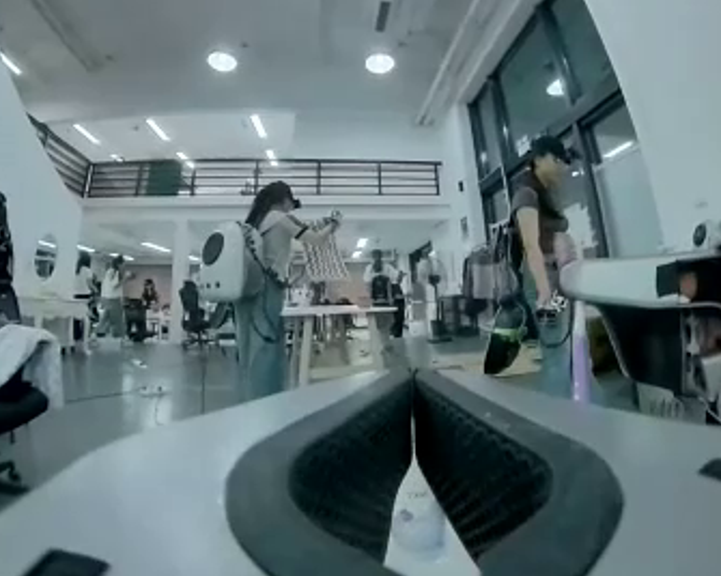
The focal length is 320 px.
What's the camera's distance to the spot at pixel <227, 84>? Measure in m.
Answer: 6.149 m.
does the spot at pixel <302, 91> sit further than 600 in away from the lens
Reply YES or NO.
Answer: NO
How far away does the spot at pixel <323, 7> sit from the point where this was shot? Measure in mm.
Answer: Roughly 4364 mm from the viewpoint.
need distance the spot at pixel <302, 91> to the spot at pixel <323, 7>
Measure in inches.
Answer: About 79.2 in apart.
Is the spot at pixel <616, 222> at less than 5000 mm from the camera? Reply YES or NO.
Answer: YES
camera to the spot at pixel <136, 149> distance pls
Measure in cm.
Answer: Roughly 800.8 cm from the viewpoint.
